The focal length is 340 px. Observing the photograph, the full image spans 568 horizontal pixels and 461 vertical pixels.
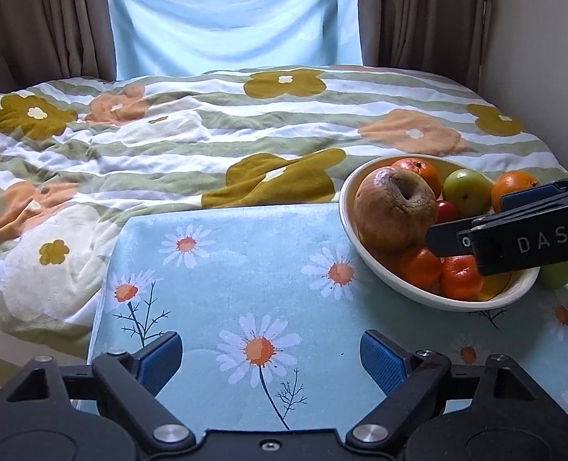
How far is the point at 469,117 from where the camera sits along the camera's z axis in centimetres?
92.0

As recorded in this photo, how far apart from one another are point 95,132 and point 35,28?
0.741 metres

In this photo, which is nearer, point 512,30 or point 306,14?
point 512,30

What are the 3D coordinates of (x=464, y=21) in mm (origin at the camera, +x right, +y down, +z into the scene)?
(798, -943, 1127)

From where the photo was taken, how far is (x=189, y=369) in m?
0.223

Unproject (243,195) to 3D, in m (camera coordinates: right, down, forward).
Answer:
(-0.078, -0.068, 0.658)

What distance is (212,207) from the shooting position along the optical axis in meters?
0.633

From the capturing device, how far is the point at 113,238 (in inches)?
22.93

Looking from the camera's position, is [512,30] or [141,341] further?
[512,30]

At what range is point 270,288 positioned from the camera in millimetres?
275

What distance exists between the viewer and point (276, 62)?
142.4cm

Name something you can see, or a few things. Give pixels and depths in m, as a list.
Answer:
- small green fruit (559, 272): 0.235 m
- flowered quilt (185, 137): 0.843 m
- bowl (371, 259): 0.246 m
- daisy-print cloth (230, 272): 0.288 m

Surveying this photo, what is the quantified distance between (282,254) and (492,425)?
25.3cm

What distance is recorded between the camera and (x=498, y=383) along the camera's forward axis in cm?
7.6

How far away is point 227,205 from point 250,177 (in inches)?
4.32

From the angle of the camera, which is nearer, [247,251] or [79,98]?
[247,251]

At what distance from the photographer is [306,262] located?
0.293 metres

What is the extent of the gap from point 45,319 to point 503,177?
0.689m
